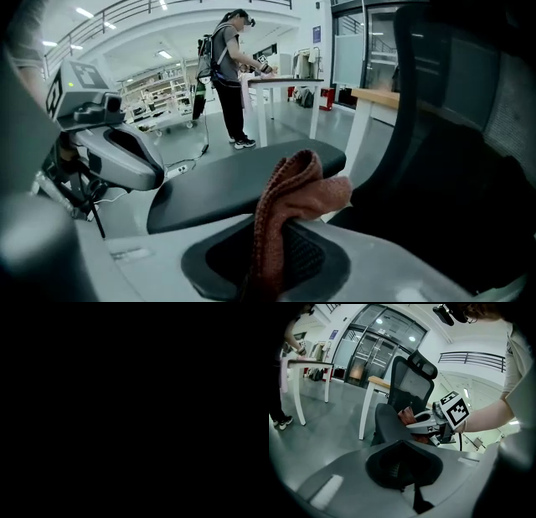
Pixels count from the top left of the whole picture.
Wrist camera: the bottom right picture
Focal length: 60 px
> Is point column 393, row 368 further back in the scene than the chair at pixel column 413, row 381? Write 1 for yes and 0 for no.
0
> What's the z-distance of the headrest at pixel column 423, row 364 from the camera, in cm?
47.1 centimetres
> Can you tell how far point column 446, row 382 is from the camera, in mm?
3641 millimetres
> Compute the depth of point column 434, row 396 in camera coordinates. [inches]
150.9 inches
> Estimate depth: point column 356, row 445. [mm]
582 millimetres
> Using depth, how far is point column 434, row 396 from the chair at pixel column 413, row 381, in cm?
393.7 centimetres
